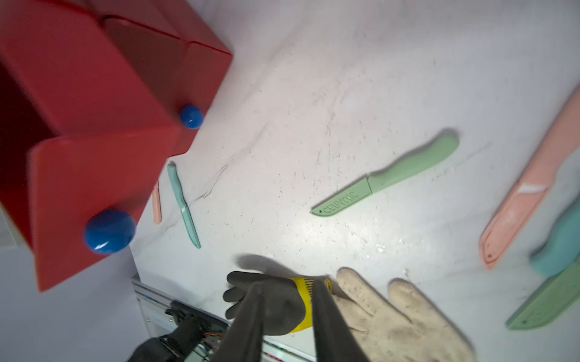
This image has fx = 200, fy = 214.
Tell me where the blue ball knob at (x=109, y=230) is, measured from the fingertips: x, y, z in centimeters, camera axes x right, y up, z backward.
Answer: -12.7, 1.5, -5.0
